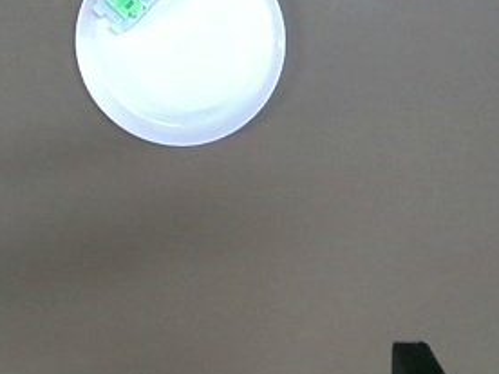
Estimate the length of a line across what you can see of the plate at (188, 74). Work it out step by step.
Physical span: about 18.4 cm
Edge pixels: (76, 40), (284, 40)
Span in pixels = 284 - 76 = 208 px
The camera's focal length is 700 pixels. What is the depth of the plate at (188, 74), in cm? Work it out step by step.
Depth = focal length * physical span / span in pixels = 700 * 18.4 / 208 = 61.9 cm
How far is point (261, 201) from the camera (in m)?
0.65
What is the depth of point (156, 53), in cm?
63.3
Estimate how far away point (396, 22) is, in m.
0.63
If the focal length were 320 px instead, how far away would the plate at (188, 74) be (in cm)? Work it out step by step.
Depth = focal length * physical span / span in pixels = 320 * 18.4 / 208 = 28.3 cm
